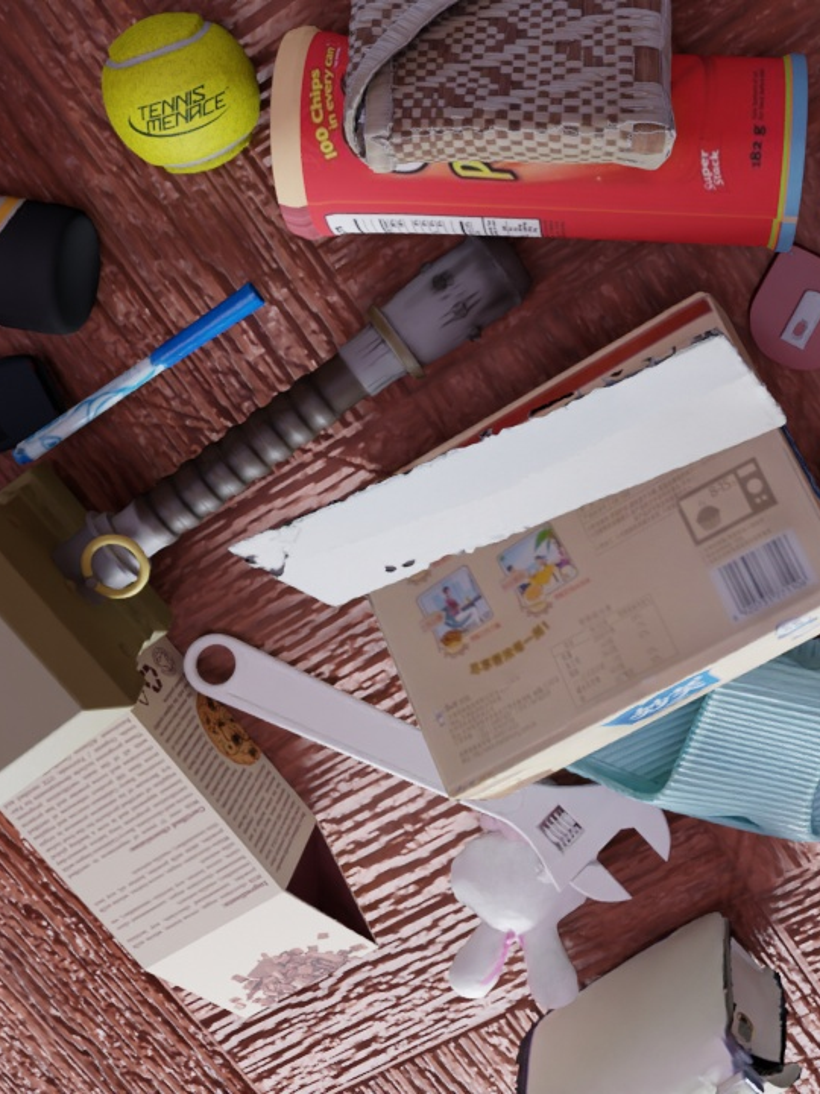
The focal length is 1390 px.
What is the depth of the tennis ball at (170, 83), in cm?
60.2
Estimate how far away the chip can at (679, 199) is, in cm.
59.1
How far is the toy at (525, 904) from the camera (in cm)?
75.6
